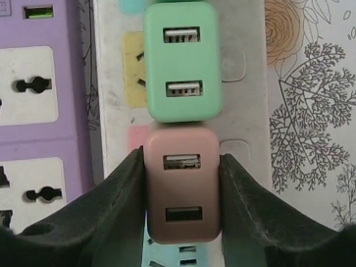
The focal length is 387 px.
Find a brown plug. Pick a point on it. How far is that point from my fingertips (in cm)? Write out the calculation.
Where the fingertips would meet: at (183, 161), depth ≈ 14.9 cm
Brown plug: at (182, 196), depth ≈ 12.9 cm
Ahead = object depth - fingertip depth = 12.9 - 14.9 = -2.0 cm
Right of the fingertips ≈ 0.0 cm
Down from the fingertips ≈ 0.9 cm
Total distance = √(ahead² + right² + down²) = √((-2.0)² + 0.0² + 0.9²) = 2.2 cm
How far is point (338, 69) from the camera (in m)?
0.213
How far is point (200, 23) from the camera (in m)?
0.129
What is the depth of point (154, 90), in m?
0.128
